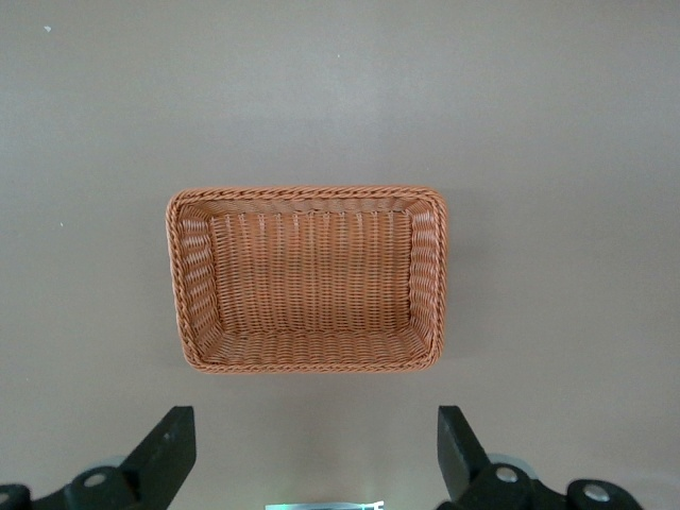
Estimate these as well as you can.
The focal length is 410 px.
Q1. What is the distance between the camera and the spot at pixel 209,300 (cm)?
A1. 56.9 cm.

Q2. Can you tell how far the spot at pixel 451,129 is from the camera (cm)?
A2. 53.4 cm.

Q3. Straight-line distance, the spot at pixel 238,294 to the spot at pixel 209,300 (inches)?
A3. 1.5 in.

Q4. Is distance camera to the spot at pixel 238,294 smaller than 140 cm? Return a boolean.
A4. True

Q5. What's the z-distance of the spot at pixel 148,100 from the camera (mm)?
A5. 522 mm.

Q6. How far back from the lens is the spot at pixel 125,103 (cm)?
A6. 52.3 cm.

